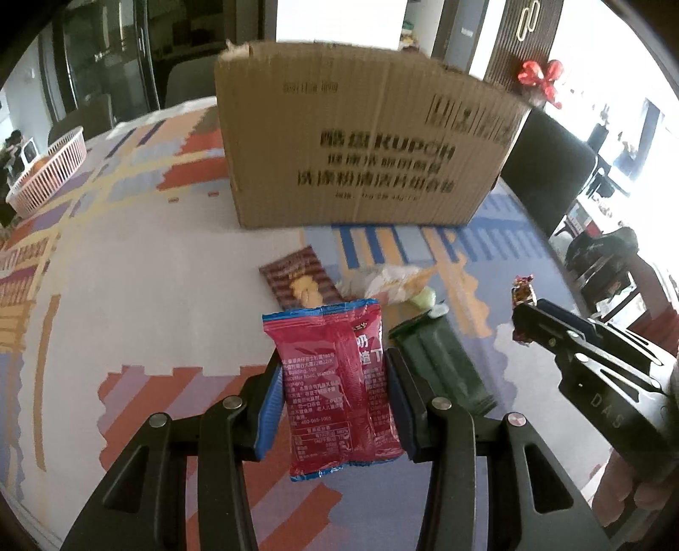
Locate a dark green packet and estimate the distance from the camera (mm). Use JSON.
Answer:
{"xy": [441, 360], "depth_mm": 162}

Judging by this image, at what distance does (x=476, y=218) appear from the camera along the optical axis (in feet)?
0.875

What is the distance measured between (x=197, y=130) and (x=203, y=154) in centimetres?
11.4

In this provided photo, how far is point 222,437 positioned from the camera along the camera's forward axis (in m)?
0.058

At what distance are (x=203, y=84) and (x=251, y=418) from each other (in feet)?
2.634

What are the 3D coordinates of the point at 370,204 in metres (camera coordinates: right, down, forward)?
(0.028, -0.071, 0.211)

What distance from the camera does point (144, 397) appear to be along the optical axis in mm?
136

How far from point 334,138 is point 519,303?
16.8 centimetres

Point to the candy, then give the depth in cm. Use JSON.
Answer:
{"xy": [523, 293], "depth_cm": 14.8}

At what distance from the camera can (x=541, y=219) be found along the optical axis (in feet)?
1.660

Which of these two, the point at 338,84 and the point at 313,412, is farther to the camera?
the point at 338,84

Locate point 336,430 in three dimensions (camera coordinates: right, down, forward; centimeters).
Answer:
(0.0, 5.7, 9.4)

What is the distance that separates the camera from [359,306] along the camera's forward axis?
12.2 cm

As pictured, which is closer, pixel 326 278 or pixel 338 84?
pixel 338 84

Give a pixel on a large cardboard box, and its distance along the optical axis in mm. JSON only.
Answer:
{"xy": [361, 144], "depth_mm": 160}

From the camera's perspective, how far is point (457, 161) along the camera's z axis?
17.4 centimetres

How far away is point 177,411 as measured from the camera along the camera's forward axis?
136 millimetres

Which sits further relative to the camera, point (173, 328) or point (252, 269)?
point (252, 269)

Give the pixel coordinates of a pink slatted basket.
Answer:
[47, 174]

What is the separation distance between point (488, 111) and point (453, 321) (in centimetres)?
16.7

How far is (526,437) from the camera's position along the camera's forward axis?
5.1 centimetres

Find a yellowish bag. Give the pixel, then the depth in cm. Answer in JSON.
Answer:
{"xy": [397, 280], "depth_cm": 14.9}

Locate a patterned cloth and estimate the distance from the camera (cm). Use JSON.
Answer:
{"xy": [127, 297], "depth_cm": 17.4}
